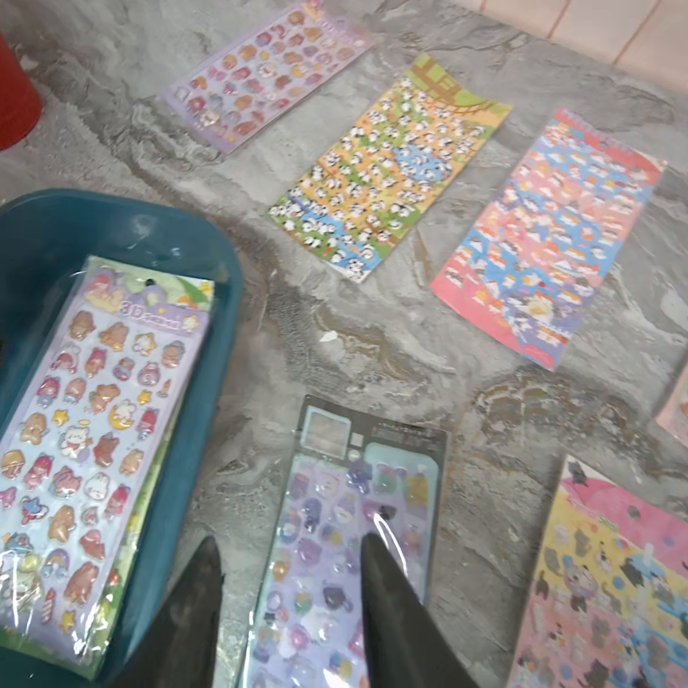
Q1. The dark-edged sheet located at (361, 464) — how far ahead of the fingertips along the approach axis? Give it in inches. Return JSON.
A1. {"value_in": 4.8}

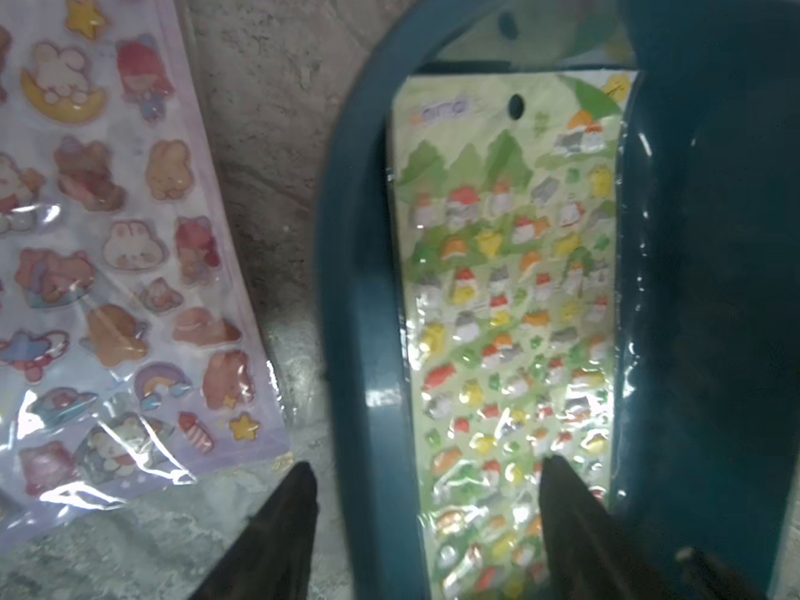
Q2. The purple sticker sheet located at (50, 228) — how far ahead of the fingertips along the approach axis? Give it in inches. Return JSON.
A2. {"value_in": 1.4}

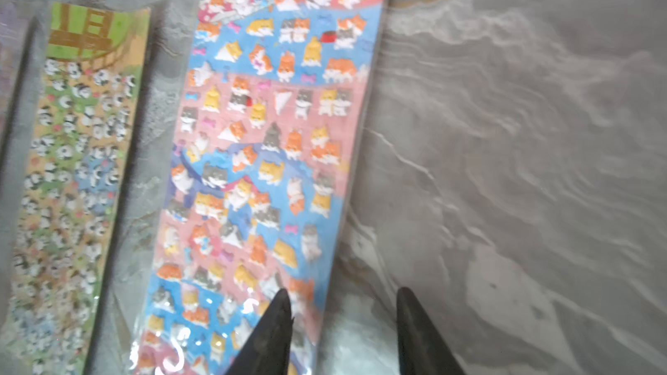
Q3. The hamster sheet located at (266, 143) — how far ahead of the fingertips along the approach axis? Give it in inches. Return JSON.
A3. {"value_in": 1.9}

